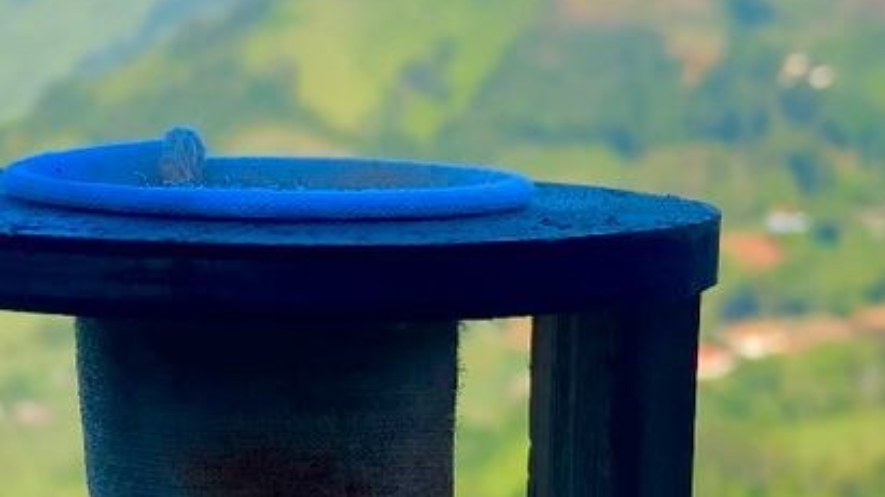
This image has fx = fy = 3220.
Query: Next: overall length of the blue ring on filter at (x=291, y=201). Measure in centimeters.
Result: 7.4 cm
